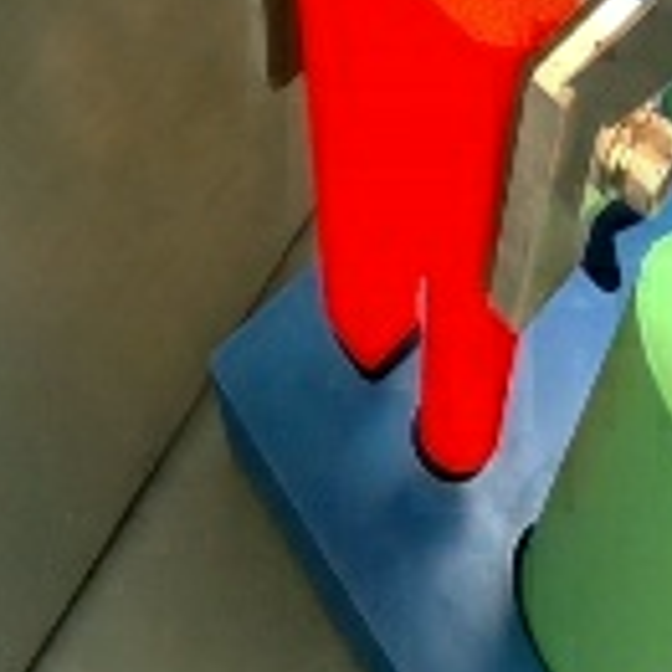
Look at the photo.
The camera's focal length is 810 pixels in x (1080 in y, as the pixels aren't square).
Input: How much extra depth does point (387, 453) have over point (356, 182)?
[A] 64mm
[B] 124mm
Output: [A] 64mm
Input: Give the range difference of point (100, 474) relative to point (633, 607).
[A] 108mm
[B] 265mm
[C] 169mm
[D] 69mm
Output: [A] 108mm
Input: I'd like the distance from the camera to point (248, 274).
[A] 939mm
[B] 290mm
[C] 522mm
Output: [B] 290mm
